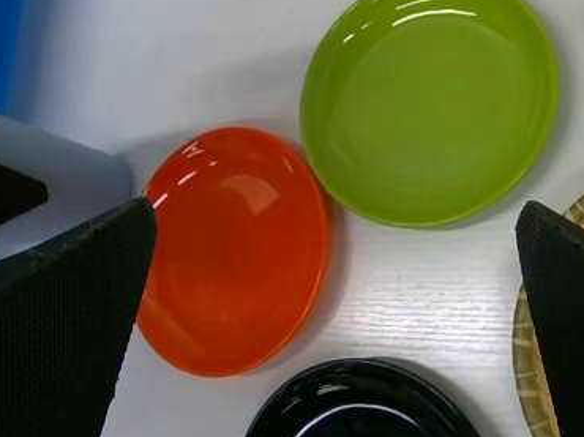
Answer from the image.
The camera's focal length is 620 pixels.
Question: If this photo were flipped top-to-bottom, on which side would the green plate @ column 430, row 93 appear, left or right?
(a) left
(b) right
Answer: (b)

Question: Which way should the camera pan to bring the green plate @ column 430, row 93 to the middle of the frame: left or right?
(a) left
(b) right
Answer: (b)

